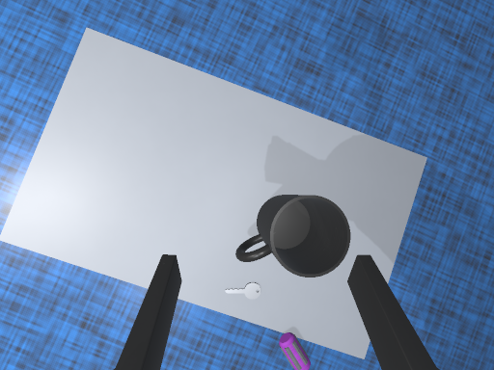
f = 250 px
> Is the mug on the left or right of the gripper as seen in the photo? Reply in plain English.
I'd say right.
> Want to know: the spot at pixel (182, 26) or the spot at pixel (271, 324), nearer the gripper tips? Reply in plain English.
The spot at pixel (271, 324) sits closer.
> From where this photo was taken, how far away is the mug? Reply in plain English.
That's 34.5 cm.
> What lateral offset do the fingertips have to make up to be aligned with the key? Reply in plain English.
0.8 cm left, more or less.
